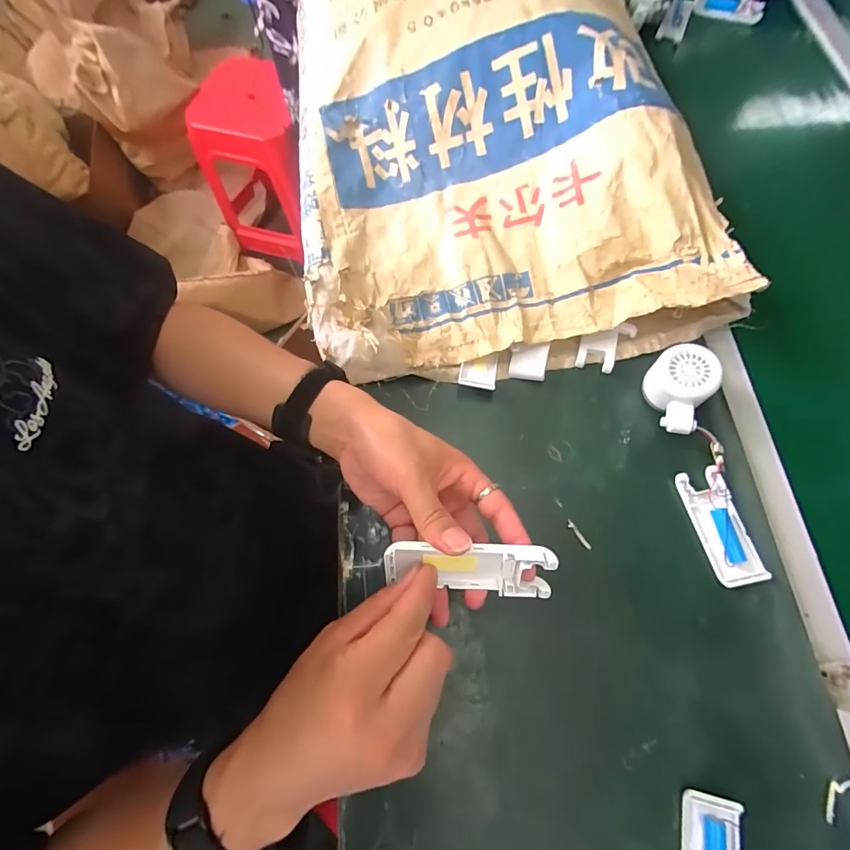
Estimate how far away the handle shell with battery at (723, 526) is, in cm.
38.3
